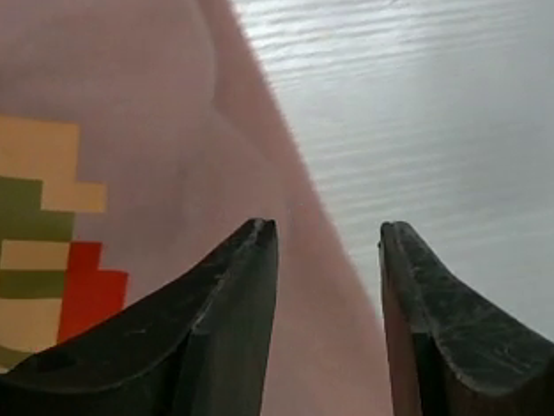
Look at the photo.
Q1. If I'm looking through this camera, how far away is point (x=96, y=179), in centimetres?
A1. 16.9

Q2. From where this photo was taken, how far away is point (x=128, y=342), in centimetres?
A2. 8.5

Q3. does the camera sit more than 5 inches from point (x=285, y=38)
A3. yes

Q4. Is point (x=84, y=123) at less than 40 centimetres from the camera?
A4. yes

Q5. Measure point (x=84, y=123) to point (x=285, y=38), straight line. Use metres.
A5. 0.109

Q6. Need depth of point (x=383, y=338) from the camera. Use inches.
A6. 9.9

